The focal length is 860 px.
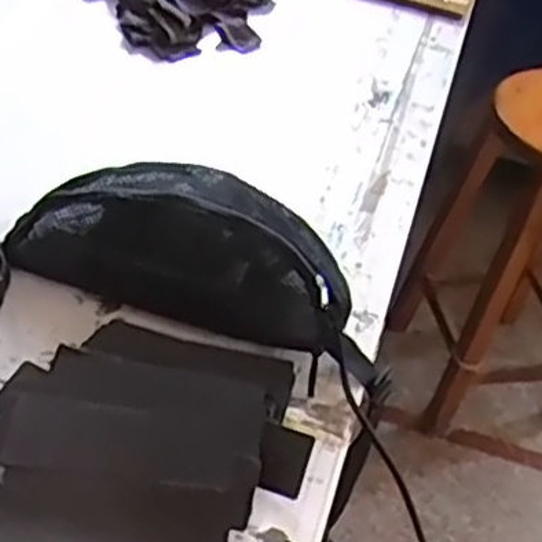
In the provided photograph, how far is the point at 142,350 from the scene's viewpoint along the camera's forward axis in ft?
2.151

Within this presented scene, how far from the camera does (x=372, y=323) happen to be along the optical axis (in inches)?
28.60

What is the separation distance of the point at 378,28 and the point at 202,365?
2.018 ft

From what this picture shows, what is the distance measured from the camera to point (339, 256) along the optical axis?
0.778 meters

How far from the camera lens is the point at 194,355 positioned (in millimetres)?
652

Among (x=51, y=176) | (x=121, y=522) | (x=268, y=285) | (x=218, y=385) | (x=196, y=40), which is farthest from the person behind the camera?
(x=196, y=40)

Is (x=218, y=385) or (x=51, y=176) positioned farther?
(x=51, y=176)

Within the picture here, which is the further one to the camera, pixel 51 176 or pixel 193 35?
pixel 193 35

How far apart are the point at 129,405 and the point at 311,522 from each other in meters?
0.150

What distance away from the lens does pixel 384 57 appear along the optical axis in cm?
104.7

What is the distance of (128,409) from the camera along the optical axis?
0.611m

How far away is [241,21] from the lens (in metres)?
1.049

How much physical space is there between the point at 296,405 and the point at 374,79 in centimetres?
48.4

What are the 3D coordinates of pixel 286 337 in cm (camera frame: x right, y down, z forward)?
(1.3, 5.4, 69.6)

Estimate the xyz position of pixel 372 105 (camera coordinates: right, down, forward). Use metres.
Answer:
(0.115, -0.188, 0.963)

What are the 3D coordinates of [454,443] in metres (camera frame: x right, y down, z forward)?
(0.347, 0.325, 1.626)

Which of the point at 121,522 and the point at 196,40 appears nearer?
the point at 121,522

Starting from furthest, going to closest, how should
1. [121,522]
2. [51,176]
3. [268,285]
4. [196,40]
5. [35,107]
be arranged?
[196,40] > [35,107] > [51,176] > [268,285] > [121,522]

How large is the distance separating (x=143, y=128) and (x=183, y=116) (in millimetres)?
48

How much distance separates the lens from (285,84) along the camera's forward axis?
97.6 cm

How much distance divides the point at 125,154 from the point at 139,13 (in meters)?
0.249

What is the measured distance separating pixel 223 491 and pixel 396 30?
71.4cm

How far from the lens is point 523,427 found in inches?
65.01
